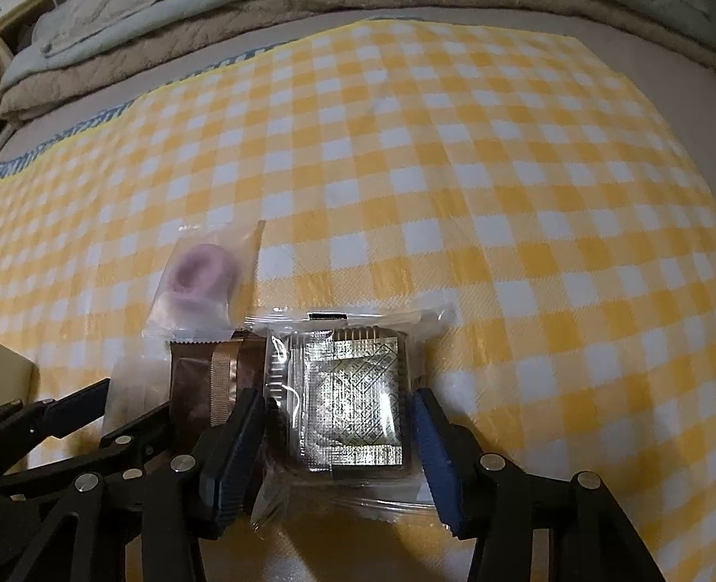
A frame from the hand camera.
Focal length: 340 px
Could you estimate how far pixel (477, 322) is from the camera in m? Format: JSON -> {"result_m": 0.147}
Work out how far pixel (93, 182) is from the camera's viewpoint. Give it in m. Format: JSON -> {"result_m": 0.246}
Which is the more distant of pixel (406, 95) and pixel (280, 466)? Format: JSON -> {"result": "pixel (406, 95)"}
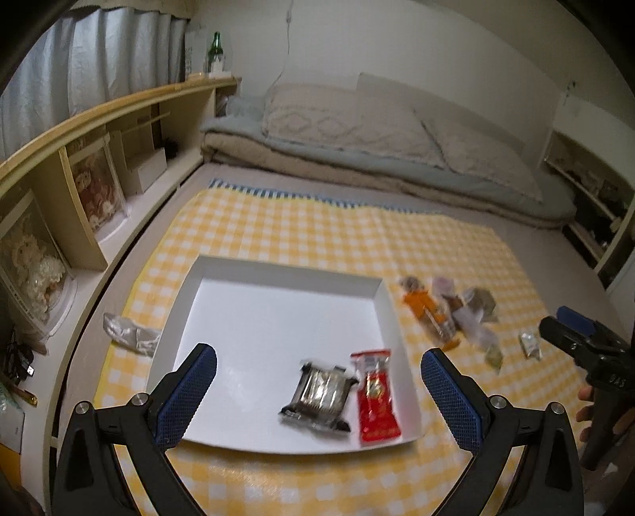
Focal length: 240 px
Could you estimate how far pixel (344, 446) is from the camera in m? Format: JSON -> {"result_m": 0.261}
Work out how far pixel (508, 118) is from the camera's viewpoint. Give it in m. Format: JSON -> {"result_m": 1.050}
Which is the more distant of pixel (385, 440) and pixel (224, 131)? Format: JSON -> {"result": "pixel (224, 131)"}
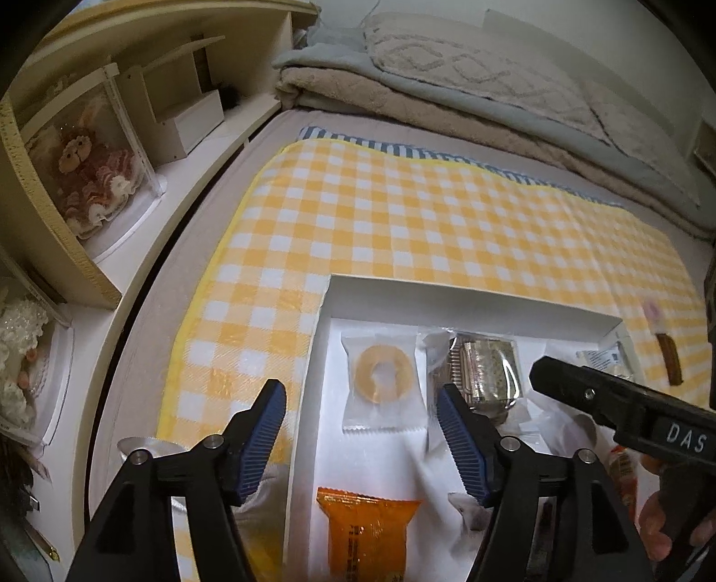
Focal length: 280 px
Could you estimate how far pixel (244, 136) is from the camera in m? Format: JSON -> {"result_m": 0.502}
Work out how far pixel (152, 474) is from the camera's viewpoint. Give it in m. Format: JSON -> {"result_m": 0.053}
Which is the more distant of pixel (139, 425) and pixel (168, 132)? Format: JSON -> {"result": "pixel (168, 132)"}
